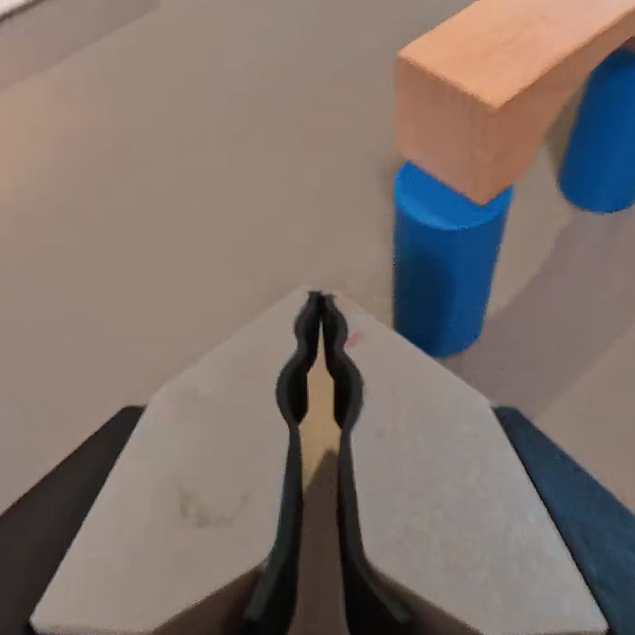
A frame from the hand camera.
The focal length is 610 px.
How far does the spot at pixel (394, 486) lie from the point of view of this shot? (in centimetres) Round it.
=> 8 centimetres
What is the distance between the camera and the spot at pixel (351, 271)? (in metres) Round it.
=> 0.22 metres
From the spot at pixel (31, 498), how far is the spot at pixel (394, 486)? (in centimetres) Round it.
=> 5 centimetres
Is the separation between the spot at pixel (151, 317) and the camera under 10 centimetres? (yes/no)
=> no
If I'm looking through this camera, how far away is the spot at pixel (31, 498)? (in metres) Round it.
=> 0.08 metres
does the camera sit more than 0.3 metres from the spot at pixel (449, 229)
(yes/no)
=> no
